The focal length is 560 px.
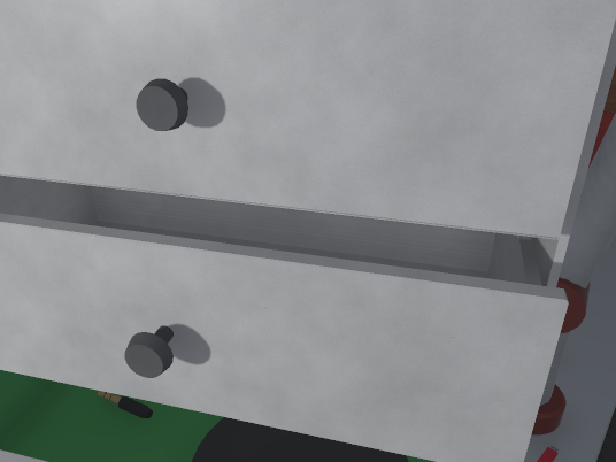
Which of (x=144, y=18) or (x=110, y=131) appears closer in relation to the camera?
(x=144, y=18)

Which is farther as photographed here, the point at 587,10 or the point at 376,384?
the point at 376,384

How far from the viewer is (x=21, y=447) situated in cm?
49.3

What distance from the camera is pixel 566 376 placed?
798mm

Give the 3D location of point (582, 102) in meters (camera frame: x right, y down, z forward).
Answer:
(0.129, -0.060, 0.272)

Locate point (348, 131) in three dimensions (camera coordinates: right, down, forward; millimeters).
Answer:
(22, -53, 305)

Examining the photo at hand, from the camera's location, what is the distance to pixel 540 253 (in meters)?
0.360

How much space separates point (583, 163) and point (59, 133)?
304 mm

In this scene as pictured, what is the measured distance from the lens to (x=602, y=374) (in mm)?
804

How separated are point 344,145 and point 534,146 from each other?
0.316 feet

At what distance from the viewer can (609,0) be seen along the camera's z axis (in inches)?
9.91

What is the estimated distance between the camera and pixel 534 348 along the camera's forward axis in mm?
282

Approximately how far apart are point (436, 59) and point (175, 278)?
181 millimetres

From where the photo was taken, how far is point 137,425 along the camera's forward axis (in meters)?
0.519

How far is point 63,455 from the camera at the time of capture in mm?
487

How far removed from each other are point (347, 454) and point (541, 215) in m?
0.292

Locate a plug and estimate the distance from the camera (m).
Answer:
[546,460], 0.659 m

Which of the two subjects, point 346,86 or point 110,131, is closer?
point 346,86
